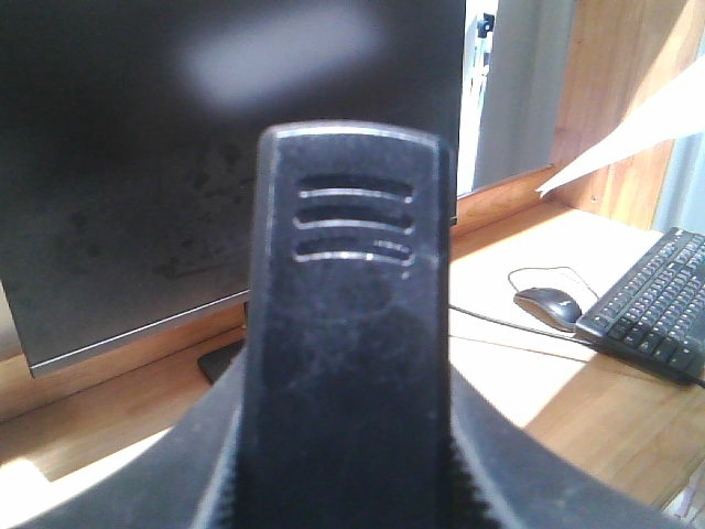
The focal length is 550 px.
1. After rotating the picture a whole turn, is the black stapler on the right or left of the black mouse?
left
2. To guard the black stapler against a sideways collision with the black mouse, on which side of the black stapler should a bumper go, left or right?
right
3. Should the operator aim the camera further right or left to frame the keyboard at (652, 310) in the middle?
right
